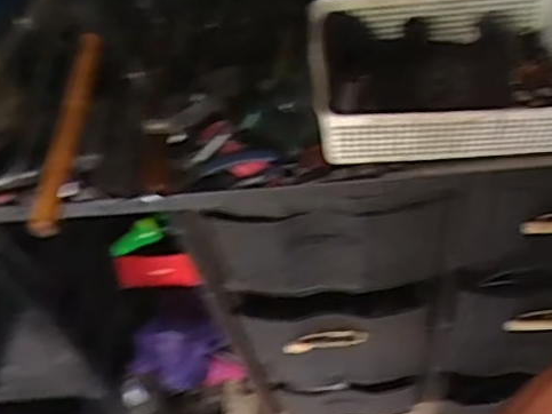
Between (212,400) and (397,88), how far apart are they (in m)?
1.00

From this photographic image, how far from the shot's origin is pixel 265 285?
3.173ft

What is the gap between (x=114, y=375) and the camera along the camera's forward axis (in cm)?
127.9

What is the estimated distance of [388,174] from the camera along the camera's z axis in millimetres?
760

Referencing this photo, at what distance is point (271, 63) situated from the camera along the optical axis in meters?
0.89

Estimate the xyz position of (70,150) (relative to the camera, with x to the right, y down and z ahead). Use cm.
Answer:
(-23.7, -6.5, 79.4)

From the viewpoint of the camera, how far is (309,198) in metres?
0.79

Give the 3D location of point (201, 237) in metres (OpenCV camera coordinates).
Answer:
(-0.099, 0.042, 0.898)

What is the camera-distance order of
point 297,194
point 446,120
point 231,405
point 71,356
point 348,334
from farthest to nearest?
1. point 231,405
2. point 71,356
3. point 348,334
4. point 297,194
5. point 446,120

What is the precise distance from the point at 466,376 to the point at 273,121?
0.74 metres

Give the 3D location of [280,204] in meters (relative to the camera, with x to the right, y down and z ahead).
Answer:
(0.007, -0.003, 0.798)

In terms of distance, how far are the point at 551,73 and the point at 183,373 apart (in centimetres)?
95.5

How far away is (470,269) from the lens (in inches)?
37.64

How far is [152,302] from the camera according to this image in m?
1.37

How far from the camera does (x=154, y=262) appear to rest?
54.08 inches

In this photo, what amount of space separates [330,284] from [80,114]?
1.342 feet

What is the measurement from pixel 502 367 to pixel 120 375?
0.74 metres

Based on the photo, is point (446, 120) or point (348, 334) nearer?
point (446, 120)

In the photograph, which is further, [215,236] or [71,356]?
[71,356]

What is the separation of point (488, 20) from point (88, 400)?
3.215ft

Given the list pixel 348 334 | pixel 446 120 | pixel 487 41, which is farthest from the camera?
pixel 348 334

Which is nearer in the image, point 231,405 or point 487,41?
point 487,41

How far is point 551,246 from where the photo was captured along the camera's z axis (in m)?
0.86
